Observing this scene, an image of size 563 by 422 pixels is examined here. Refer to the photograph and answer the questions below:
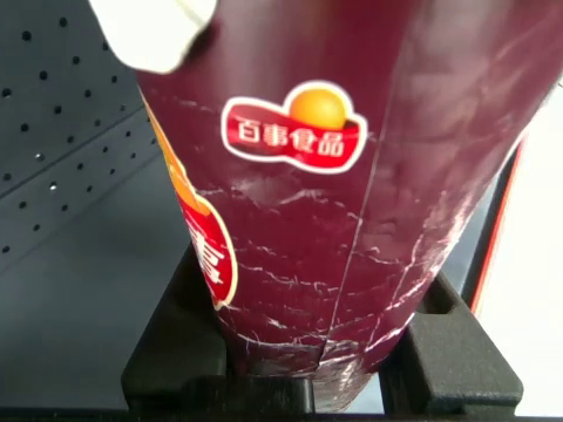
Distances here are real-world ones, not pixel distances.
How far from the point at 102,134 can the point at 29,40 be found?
86 mm

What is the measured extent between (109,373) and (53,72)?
20.1cm

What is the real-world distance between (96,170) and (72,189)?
0.03 metres

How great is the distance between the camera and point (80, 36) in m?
0.24

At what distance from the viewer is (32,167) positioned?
0.831ft

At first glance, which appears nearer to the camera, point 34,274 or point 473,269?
point 34,274

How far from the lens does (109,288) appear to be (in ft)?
0.91

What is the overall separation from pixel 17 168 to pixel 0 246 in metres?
0.06

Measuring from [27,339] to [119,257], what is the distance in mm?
81

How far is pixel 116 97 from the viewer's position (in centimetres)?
29.1

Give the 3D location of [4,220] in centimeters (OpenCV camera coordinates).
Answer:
(-18.8, 0.7, 25.1)

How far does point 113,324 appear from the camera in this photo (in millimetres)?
269

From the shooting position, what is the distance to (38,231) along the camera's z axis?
0.28 m

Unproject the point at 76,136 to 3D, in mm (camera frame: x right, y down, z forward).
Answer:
(-149, -54, 274)

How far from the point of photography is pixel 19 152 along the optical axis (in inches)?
9.50

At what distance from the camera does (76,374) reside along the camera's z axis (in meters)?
0.25

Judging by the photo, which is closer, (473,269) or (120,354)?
(120,354)

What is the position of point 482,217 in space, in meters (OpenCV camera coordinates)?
(0.184, 0.006, 0.358)

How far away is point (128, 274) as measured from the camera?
0.933 ft
